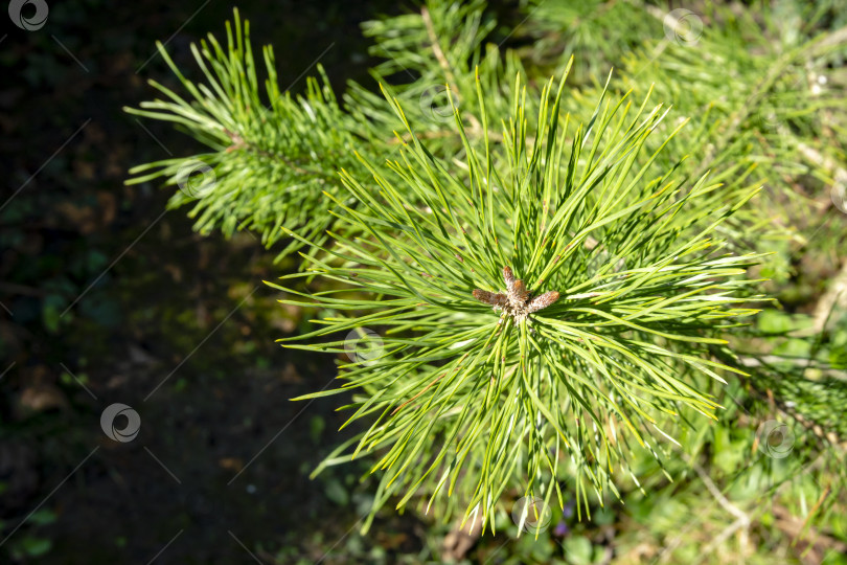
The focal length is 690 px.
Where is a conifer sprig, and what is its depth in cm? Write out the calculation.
Location: (556, 351)
Edges: (330, 459), (753, 191)
Span in the image = √((753 − 330)² + (459 − 191)²) = 501 px
Physical span ≈ 14.0 cm
Distance from the camera = focal length × physical span ÷ span in the image = 690 × 14.0 ÷ 501 = 19.3 cm
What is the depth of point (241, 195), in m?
0.256
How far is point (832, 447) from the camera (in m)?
0.249
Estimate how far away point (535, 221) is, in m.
0.190
